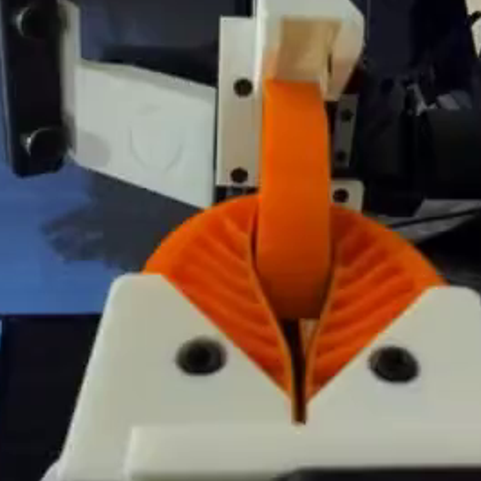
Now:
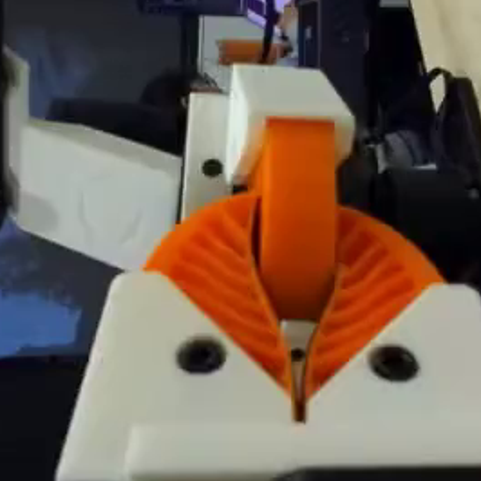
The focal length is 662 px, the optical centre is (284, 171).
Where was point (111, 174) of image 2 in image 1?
[156, 103]
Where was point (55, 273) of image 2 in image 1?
[116, 237]
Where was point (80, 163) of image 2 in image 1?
[128, 95]
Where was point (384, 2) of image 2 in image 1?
out of view
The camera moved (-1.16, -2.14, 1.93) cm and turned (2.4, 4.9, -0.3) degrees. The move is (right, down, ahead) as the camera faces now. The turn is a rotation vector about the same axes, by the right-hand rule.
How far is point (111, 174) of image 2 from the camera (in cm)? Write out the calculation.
Match in image 1: (156, 103)
Lens distortion: small
Corrected for the turn = (156, 103) rotated by (-2.4, -4.9, 0.3) degrees = (97, 129)
Parallax in y = 129 - 174 = -45 px
Pixels from centre = 129 - 171 = -42 px
Depth = (focal length * move down - pixels from centre * move ahead) / parallax = (662 * (-2.14) - (-42) * 1.93) / (-45) = (-1416.68 - (-81.06)) / (-45) = -1335.62 / (-45) = 29.7 cm
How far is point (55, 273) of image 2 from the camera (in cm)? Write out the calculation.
Match in image 1: (116, 237)
Lens distortion: small
Corrected for the turn = (116, 237) rotated by (-2.4, -4.9, 0.3) degrees = (53, 266)
Parallax in y = 266 - 273 = -7 px, too small to triangulate
Depth ~ 206.4 cm
